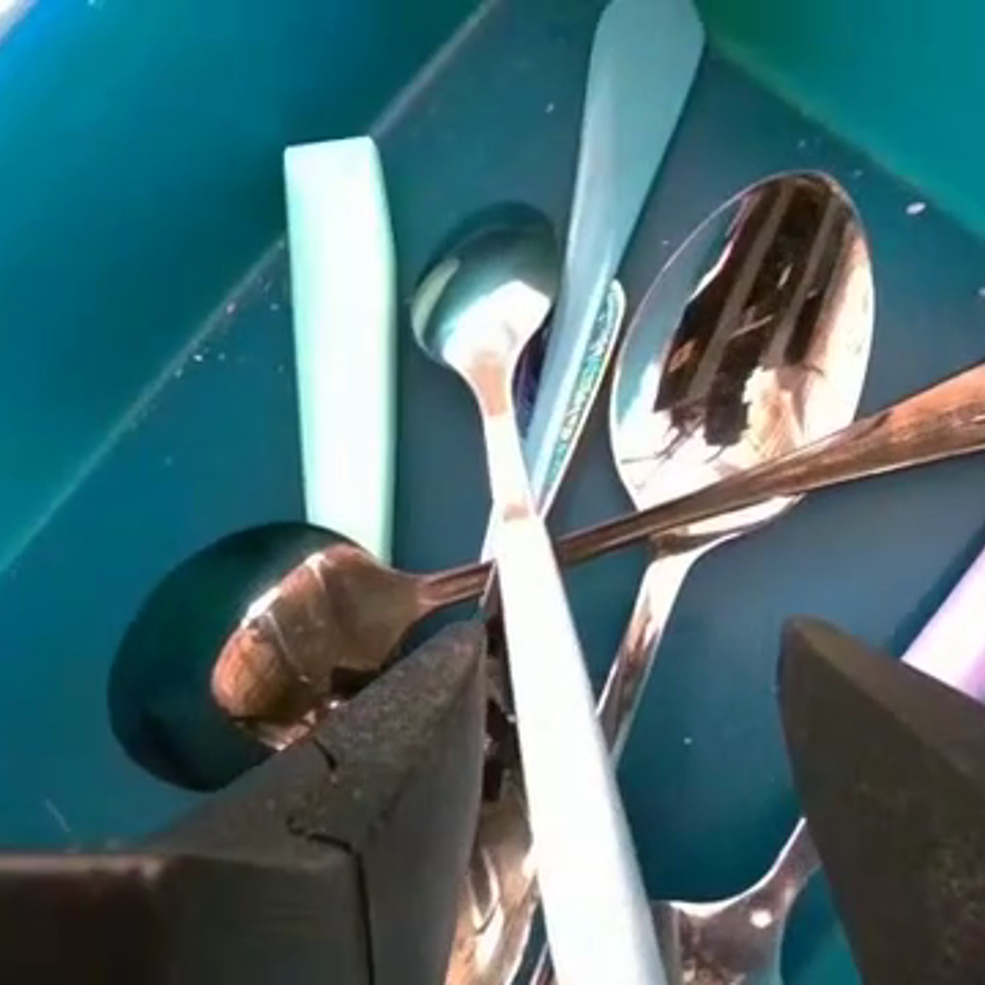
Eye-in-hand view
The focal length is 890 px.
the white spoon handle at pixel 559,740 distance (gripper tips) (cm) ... 3
